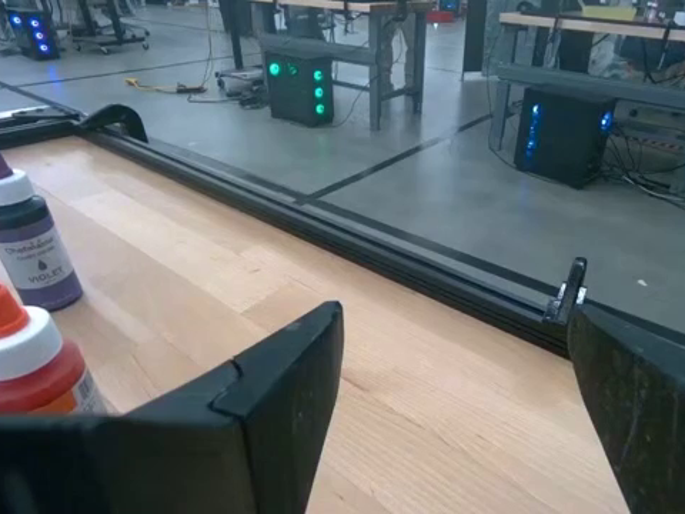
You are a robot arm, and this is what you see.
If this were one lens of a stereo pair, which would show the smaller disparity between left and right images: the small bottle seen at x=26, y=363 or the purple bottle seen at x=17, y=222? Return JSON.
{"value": "the purple bottle"}
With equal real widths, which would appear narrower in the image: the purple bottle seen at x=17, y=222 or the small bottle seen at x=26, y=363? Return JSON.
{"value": "the purple bottle"}
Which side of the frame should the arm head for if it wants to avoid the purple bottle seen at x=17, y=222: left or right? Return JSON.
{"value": "right"}
